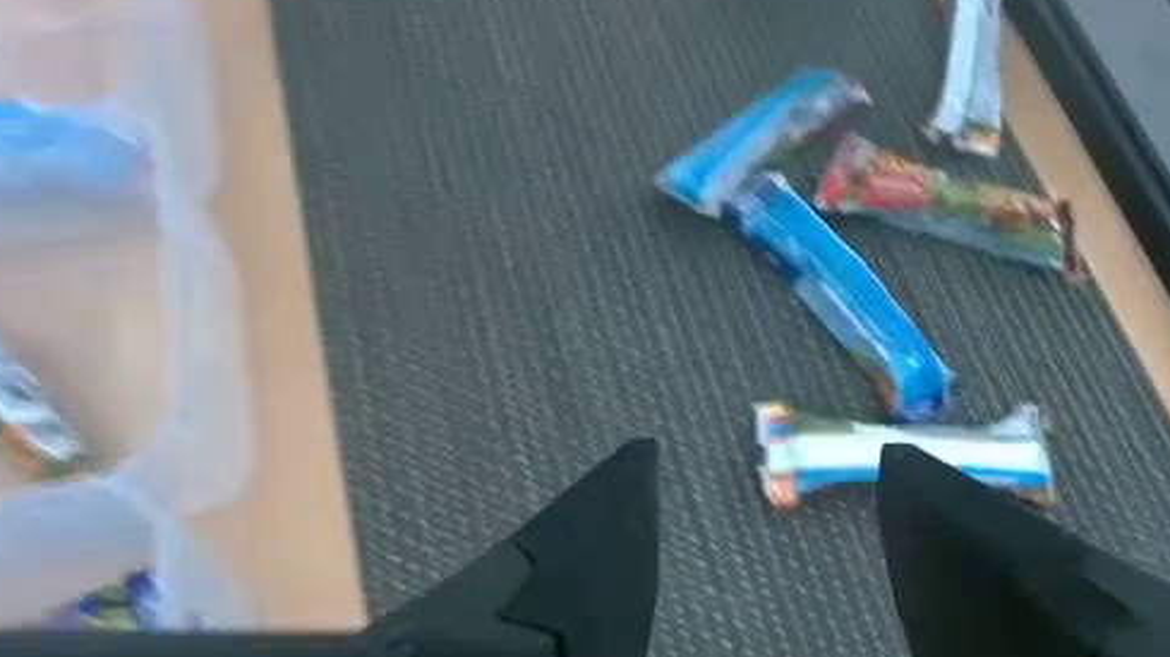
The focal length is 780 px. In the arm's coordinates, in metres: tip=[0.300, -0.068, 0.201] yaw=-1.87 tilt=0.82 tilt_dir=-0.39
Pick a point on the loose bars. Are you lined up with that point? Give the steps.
Loose bars: at (849, 308)
Going straight down, the gripper lands at: (666, 646)
Gap right in the picture ≈ 0.076 m
Gap up in the picture ≈ 0.137 m
Picture right, in the arm's axes = (cos(yaw), sin(yaw)) = (cos(-1.87), sin(-1.87)) = (-0.295, -0.956)
Picture up, in the arm's axes = (-sin(yaw), cos(yaw)) = (0.956, -0.295)
Move = gap right × picture right + gap up × picture up = 0.076 × (-0.295, -0.956) + 0.137 × (0.956, -0.295) = (0.109, -0.113) m
New position = tip + move = (0.300, -0.068) + (0.109, -0.113) = (0.409, -0.181) m
Length of the move = √(0.109² + (-0.113)²) = 0.157 m
Lined up (within 0.02 m)? 0.157 ≥ 0.02, so no
